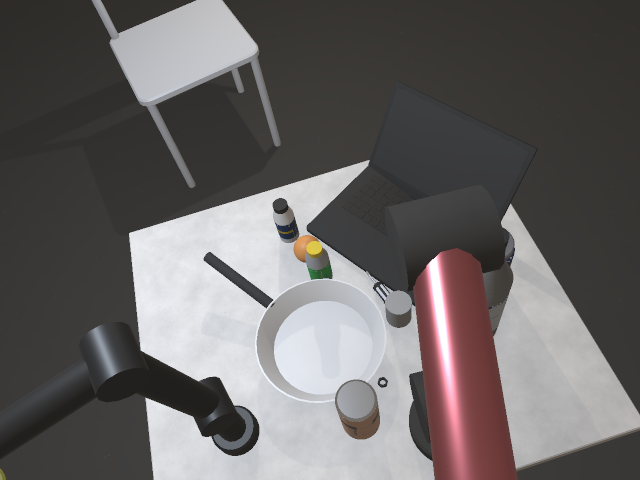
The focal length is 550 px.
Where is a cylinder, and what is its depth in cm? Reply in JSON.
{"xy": [398, 309], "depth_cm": 99.8}
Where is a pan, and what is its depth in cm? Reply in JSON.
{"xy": [314, 335], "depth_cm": 105.1}
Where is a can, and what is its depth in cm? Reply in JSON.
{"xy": [358, 409], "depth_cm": 84.7}
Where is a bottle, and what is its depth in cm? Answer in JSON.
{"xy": [285, 221], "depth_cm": 111.2}
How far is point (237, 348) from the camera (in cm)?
106.1
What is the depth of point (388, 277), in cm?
108.8
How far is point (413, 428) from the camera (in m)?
0.906
